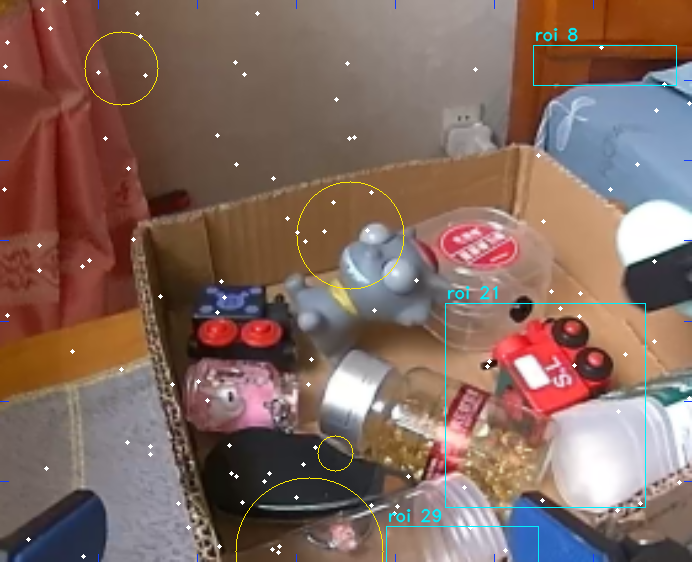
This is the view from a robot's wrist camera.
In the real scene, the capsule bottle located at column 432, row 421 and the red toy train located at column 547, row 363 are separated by 7.1 centimetres, point to point.
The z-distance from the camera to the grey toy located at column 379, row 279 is 30.9 centimetres.
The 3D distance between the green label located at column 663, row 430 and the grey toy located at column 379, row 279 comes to 14.6 centimetres.
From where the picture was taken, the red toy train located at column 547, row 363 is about 29.0 centimetres away.
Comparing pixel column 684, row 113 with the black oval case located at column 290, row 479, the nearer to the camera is the black oval case located at column 290, row 479.
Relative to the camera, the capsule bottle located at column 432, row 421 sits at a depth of 25.3 centimetres.
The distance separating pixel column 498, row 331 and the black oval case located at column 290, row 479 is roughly 13.9 centimetres.
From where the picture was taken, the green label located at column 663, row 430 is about 21.8 centimetres away.
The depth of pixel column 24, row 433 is 31.3 centimetres.
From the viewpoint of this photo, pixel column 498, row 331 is 33.5 centimetres away.
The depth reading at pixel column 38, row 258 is 68.1 centimetres.
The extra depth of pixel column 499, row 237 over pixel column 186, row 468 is 14.5 centimetres.
